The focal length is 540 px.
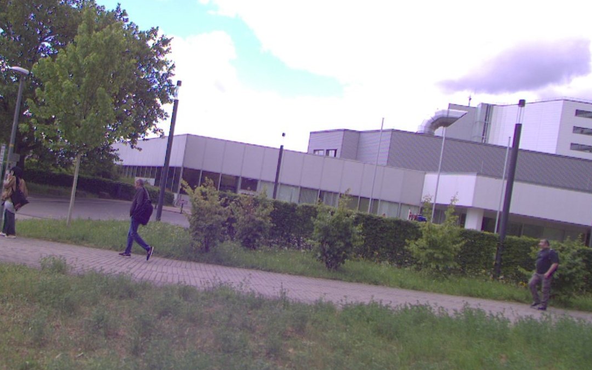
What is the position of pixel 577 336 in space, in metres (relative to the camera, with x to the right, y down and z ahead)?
(3.48, 1.84, 7.19)

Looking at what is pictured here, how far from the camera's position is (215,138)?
4465cm

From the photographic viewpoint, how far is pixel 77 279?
7.61 m

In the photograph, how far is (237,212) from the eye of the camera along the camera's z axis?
15838mm

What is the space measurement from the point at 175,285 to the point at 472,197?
36.2 m

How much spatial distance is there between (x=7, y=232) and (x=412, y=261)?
1243cm

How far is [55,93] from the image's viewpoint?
14.9 meters

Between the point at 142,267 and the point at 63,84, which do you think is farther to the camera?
the point at 63,84

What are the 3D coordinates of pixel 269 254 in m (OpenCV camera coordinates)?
(-0.78, 1.90, 15.27)

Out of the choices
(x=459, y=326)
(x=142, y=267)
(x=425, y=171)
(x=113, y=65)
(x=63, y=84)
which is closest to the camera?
(x=459, y=326)

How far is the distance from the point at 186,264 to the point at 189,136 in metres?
33.8

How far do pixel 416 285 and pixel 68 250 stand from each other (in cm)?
846

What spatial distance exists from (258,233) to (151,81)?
23200mm

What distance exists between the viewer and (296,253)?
16.3m

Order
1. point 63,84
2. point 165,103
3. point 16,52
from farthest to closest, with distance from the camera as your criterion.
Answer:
1. point 165,103
2. point 16,52
3. point 63,84

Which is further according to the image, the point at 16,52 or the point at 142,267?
the point at 16,52

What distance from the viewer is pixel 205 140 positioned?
44.6 meters

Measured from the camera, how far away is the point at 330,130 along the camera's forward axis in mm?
55753

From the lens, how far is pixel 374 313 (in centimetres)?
793

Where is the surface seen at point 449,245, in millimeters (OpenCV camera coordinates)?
(4124, 1598, 15349)

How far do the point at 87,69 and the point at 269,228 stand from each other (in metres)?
6.67

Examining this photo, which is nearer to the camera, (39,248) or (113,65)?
(39,248)

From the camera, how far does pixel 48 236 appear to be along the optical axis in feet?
41.8
